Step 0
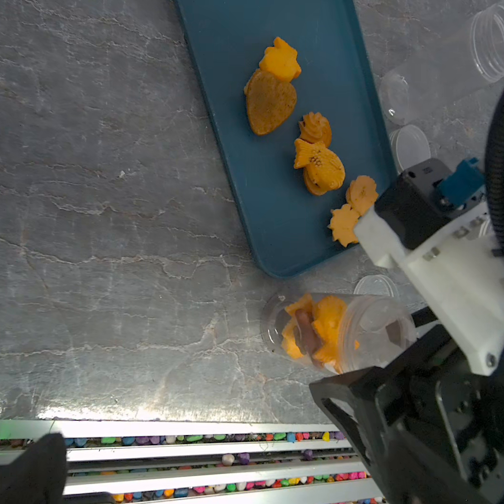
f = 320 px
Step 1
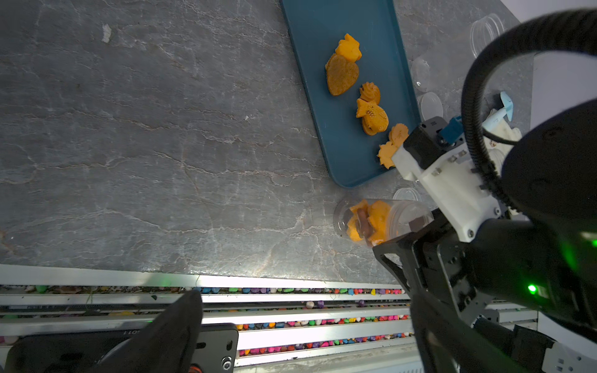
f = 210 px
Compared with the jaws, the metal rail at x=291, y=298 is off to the left.
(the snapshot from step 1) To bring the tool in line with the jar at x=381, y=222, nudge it right.
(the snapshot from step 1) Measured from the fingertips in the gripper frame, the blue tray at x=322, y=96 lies 3 cm to the right, 6 cm up and 28 cm forward.
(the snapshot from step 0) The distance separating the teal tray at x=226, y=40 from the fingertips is 33 cm.
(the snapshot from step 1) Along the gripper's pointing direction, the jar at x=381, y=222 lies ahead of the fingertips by 14 cm.
